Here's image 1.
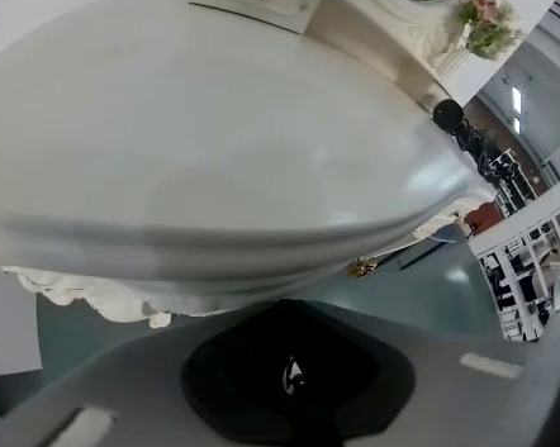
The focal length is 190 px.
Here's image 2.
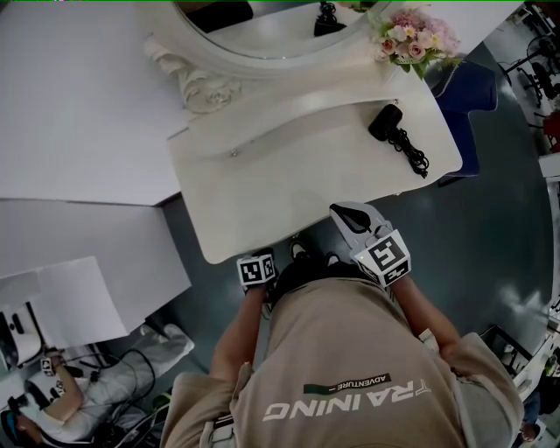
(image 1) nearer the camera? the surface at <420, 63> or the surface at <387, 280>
surface at <420, 63>

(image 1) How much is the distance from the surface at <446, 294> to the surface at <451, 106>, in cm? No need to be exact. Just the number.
128

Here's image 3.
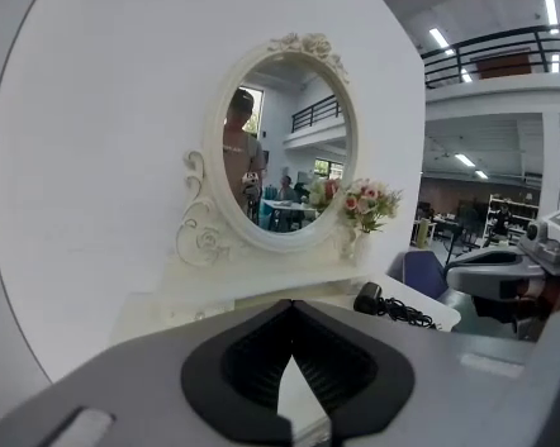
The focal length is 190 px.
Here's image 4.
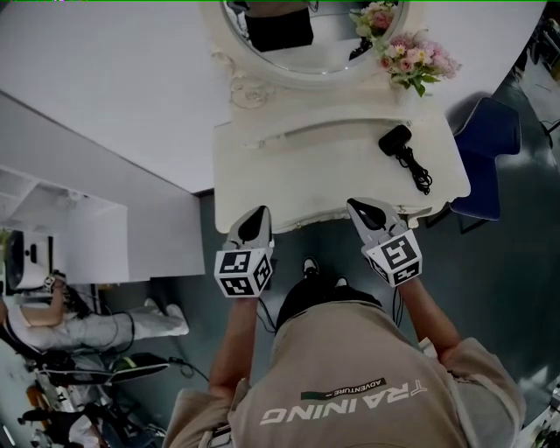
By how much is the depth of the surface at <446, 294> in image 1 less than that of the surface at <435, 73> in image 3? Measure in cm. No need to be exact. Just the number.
93

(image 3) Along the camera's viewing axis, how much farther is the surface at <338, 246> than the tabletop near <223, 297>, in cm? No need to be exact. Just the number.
26

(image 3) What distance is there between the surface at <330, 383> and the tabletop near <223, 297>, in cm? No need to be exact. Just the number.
39

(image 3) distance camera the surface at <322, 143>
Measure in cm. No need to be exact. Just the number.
60

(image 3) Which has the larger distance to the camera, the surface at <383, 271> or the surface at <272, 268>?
surface at <383, 271>

